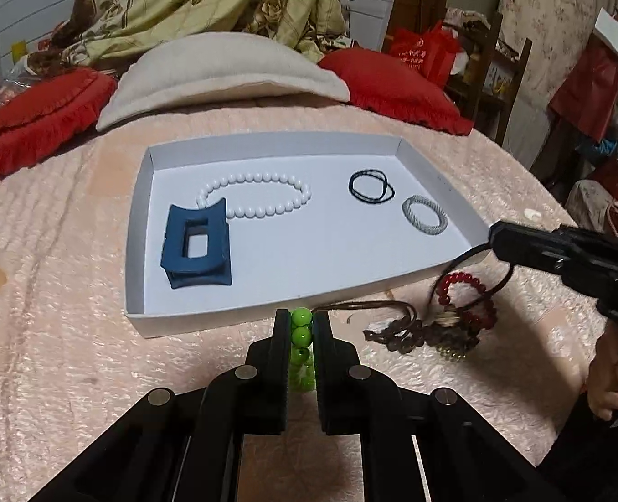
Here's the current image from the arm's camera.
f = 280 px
The distance from the camera to the spot at pixel (193,133) comes out to 342 mm.
In the real scene, the spot at pixel (318,339) and the spot at pixel (193,133) are separated by 353 mm, point to point.
The estimated depth of the spot at pixel (433,367) from the camera is 184 mm.
Looking through the camera, the spot at pixel (89,126) is about 299 mm away.
The camera's distance to the spot at pixel (314,189) is greater than its distance to the spot at pixel (177,250) by 111 mm.
The spot at pixel (221,303) is at a depth of 191 mm.
The Euclidean distance from the spot at pixel (177,250) to the spot at pixel (221,303) measures 49 mm.
